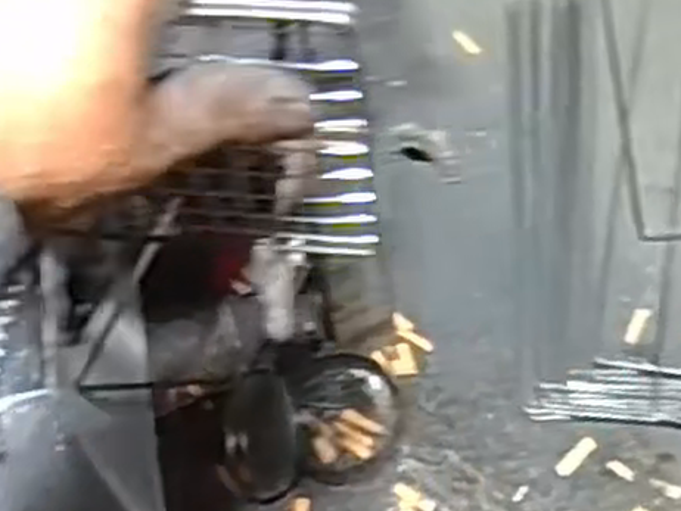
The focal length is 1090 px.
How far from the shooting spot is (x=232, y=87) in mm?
291

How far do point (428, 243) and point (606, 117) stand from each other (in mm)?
210

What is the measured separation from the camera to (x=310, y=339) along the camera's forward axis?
0.89 meters

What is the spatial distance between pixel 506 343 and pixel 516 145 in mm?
204

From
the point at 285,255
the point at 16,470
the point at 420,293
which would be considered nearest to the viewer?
the point at 285,255

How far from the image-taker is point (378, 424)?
33.97 inches

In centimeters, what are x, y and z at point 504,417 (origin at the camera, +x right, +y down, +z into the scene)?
(13.2, 12.9, 86.3)

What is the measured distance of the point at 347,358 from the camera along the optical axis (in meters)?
0.89

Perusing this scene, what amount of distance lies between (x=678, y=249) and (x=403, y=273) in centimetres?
24.1

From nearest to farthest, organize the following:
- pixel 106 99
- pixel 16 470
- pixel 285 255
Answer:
pixel 106 99 → pixel 285 255 → pixel 16 470

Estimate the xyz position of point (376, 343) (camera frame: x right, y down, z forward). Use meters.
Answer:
(0.030, 0.071, 0.885)

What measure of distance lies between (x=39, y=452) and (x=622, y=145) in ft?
1.85

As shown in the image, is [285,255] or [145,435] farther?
[145,435]

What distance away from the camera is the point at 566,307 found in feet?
2.97

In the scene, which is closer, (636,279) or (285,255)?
(285,255)

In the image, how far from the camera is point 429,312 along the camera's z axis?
0.91 m

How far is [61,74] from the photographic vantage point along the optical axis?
25.2 centimetres

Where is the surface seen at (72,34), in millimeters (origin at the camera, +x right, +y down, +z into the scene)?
(-60, -51, 254)

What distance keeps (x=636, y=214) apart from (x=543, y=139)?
0.12m

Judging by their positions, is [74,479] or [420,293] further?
[420,293]

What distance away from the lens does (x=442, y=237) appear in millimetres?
954

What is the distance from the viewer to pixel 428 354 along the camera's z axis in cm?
89.3

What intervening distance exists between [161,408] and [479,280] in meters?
0.28
